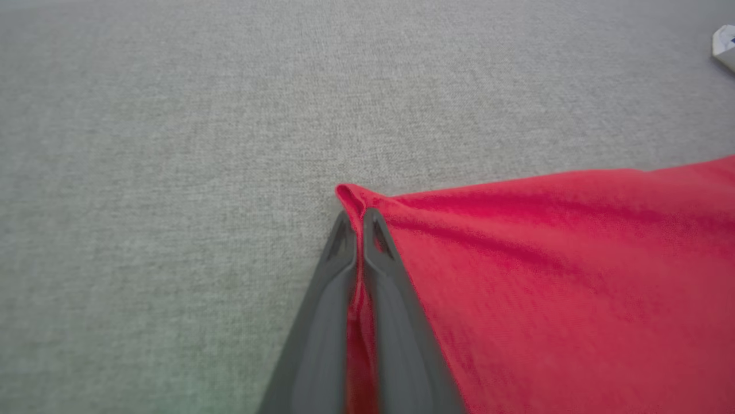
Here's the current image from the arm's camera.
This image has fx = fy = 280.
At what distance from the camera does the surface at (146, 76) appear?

5.4 in

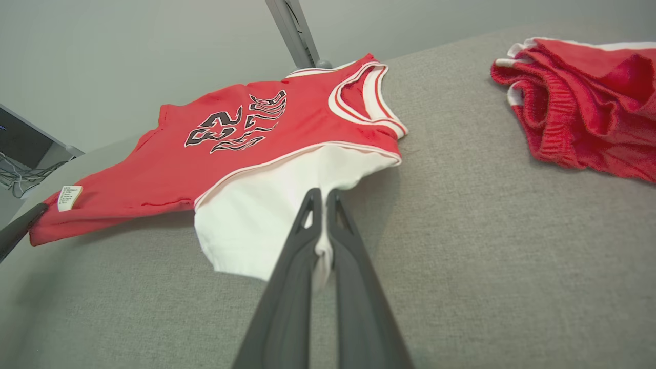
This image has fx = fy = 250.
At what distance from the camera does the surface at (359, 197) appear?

8.7 in

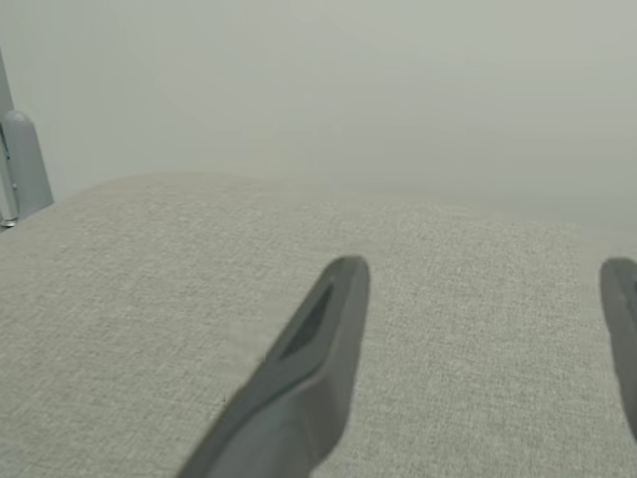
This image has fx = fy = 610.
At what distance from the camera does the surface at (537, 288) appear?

13.4 in

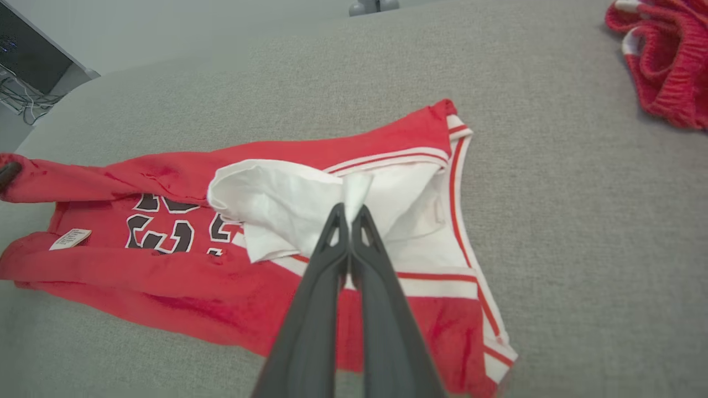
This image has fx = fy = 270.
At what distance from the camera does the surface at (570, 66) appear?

8.4 in

